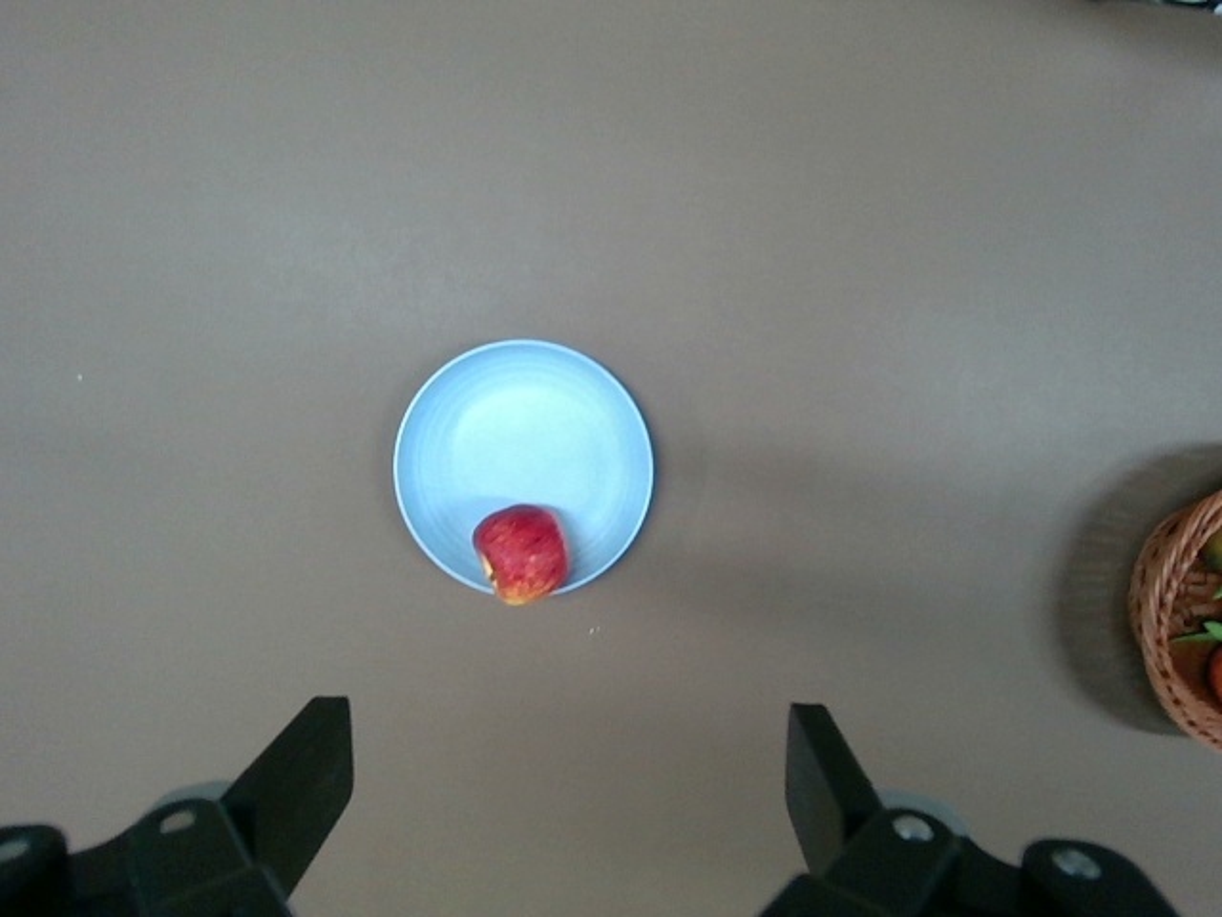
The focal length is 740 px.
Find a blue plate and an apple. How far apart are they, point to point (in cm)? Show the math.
Blue plate: pixel (520, 421), depth ≈ 58.4 cm
Apple: pixel (520, 539), depth ≈ 53.2 cm
Difference in the image plane ≈ 8.8 cm
Depth difference = 58.4 - 53.2 = 5.2 cm
Total distance = √(difference in the image plane² + depth difference²) = √(8.8² + 5.2²) = 10.2 cm
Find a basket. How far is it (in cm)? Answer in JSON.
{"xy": [1173, 587], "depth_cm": 54.3}
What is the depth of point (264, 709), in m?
0.623
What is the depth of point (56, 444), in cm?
59.3
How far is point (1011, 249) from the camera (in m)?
0.577
